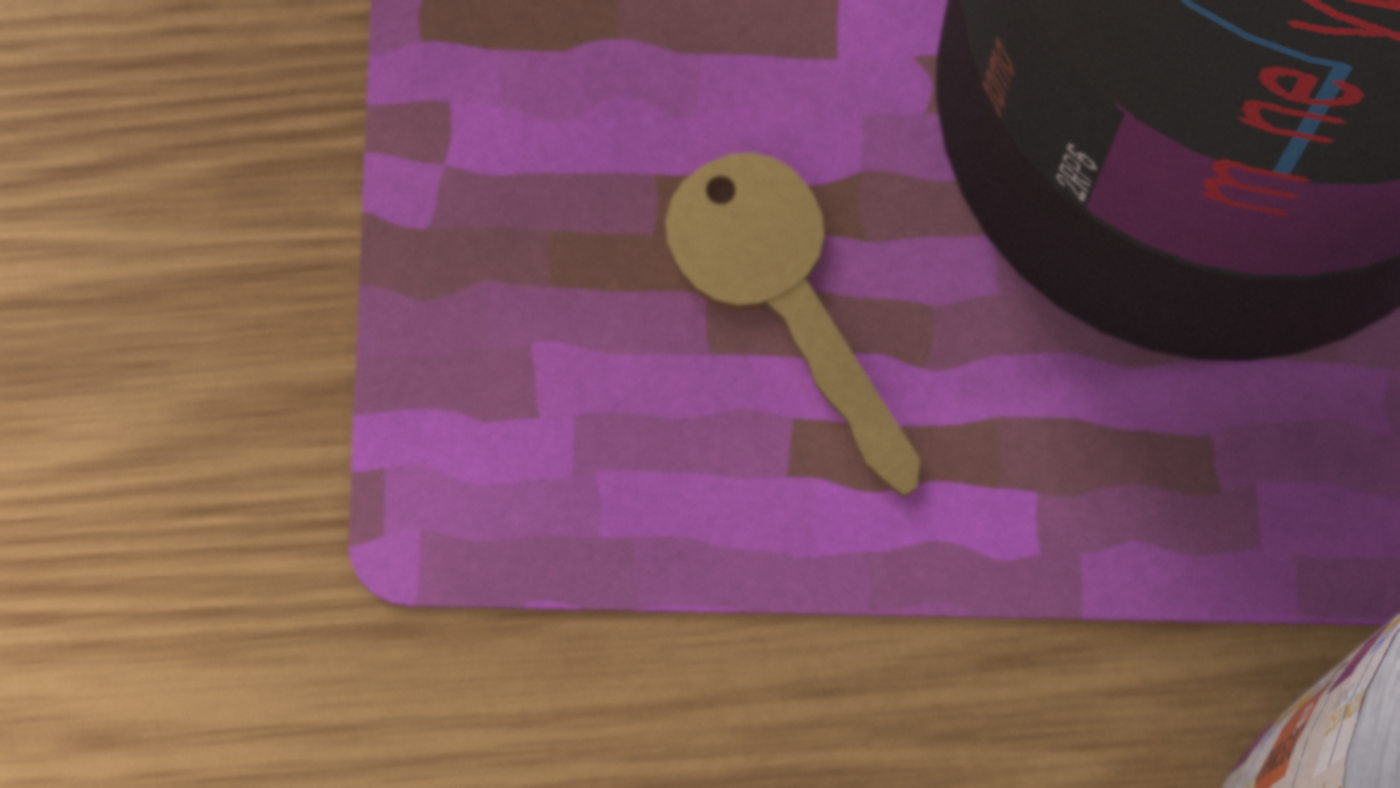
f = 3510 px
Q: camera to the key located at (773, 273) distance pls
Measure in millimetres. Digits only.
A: 458
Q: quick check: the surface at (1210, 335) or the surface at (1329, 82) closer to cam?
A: surface at (1329, 82)
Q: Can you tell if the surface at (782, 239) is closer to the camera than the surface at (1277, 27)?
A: No.
